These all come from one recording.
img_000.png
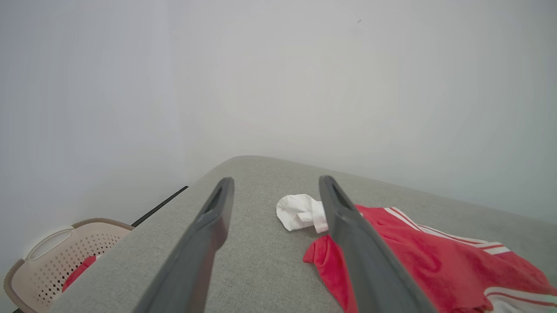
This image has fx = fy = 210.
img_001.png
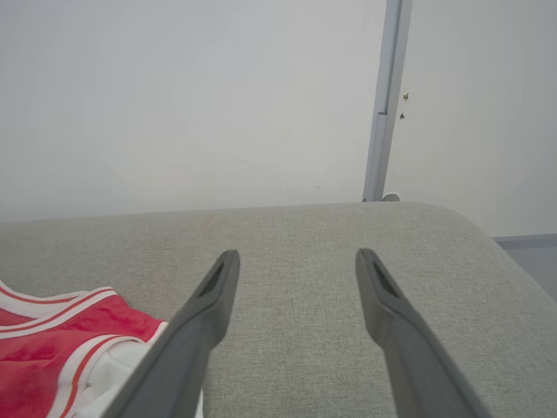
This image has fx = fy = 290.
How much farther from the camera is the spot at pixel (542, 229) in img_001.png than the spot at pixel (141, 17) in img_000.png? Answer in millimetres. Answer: 234 mm
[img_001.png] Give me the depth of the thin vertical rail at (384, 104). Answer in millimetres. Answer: 578 mm
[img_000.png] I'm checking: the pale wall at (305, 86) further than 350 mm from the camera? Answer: yes
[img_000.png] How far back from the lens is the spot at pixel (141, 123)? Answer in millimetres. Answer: 623 mm
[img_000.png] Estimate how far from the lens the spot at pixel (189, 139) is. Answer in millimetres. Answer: 744 mm
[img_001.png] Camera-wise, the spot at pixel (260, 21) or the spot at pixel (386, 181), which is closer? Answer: the spot at pixel (260, 21)
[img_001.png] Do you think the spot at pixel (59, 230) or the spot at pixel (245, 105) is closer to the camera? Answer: the spot at pixel (59, 230)
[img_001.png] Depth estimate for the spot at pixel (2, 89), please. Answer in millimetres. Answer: 473 mm
